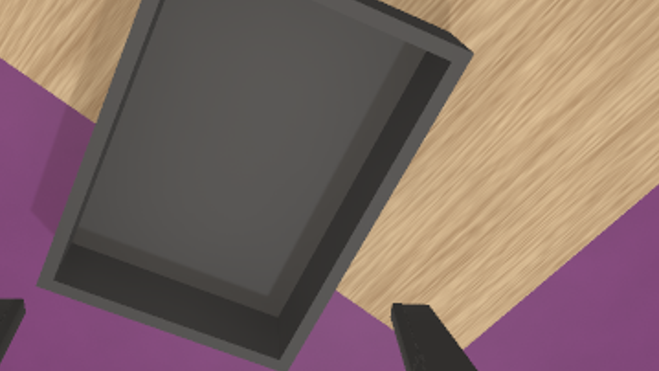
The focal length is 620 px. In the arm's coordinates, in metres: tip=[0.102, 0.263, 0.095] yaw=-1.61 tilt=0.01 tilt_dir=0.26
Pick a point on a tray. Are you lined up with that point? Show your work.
Tray: at (245, 146)
Spot straight below the gripper: (229, 121)
Gap right in the image: about 0.006 m
Gap up in the image: about -0.010 m
Image right, in the arm's axes = (cos(yaw), sin(yaw)) = (cos(-1.61), sin(-1.61)) = (-0.039, -0.999)
Image up, in the arm's axes = (-sin(yaw), cos(yaw)) = (0.999, -0.039)
Move = gap right * image right + gap up * image up = 0.006 * (-0.039, -0.999) + (-0.010) * (0.999, -0.039) = (-0.010, -0.006) m
Target = tip + move = (0.102, 0.263) + (-0.010, -0.006) = (0.092, 0.257) m
Distance to move = sqrt((-0.010)^2 + (-0.006)^2) = 0.012 m
Lined up (within 0.02 m)? 0.012 < 0.02, so yes
